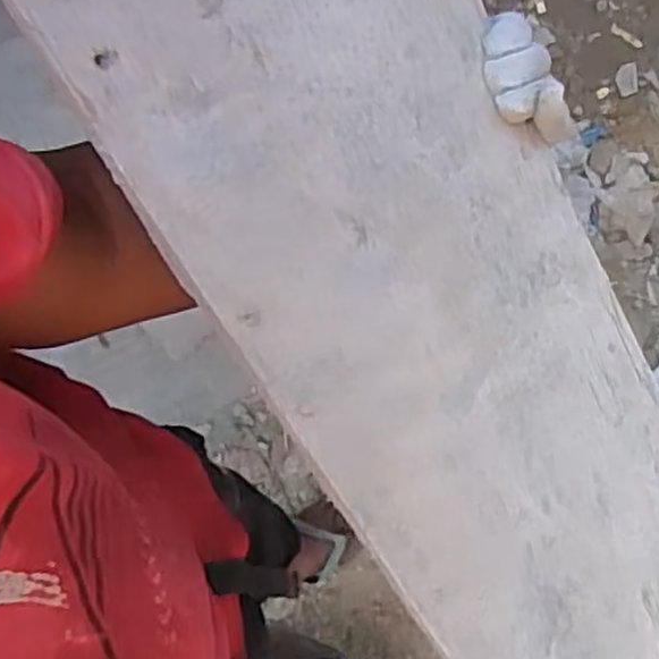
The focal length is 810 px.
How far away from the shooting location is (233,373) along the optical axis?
60.66 inches

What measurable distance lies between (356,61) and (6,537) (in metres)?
0.29

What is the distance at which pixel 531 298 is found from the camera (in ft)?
1.79

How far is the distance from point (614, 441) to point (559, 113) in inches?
9.82

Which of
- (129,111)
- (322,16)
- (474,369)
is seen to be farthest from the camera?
(474,369)

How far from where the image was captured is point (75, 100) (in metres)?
0.36

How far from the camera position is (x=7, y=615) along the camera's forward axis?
0.34 metres

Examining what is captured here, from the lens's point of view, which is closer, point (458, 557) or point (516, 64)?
point (458, 557)

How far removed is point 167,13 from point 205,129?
0.05 m

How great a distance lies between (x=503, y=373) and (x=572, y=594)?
161mm

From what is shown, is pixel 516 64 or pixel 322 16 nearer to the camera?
pixel 322 16

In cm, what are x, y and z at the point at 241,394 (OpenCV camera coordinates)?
(-14.7, 11.4, 154.0)

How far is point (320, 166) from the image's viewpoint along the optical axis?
17.25 inches

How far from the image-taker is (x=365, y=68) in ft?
1.52

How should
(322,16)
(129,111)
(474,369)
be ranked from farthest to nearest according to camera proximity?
(474,369) → (322,16) → (129,111)

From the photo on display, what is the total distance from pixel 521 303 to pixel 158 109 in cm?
27.0

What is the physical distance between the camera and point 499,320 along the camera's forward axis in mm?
521

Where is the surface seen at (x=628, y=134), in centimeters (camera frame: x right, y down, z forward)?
(56.9, -37.3, 145.1)

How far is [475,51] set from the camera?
0.53m

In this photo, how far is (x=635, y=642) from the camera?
57.8 cm

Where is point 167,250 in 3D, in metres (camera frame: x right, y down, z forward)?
(-0.068, -0.036, 0.383)

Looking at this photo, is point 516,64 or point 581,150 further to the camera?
point 581,150

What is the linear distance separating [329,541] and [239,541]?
0.80 metres
